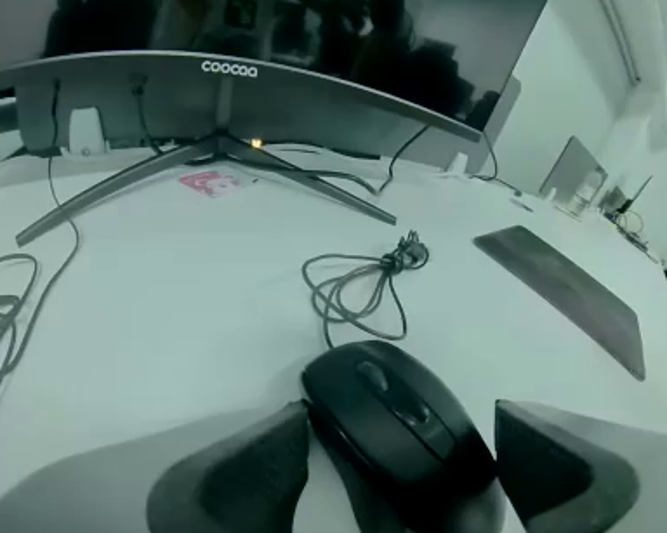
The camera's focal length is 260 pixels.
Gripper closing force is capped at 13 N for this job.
How far is the spot at (155,263) from me, looking through this camera? (in meters) Number only.
=> 0.164
distance from camera to the point at (336,499)? (in meters) Number only.
=> 0.084
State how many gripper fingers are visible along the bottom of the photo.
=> two
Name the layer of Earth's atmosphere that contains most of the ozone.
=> the stratosphere
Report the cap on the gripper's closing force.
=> 13 N
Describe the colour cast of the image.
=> greenish tint
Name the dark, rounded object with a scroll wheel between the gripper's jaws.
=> a computer mouse
What distance separates the black plastic computer mouse at (388,408) from the camera? (in meters) Number only.
=> 0.097
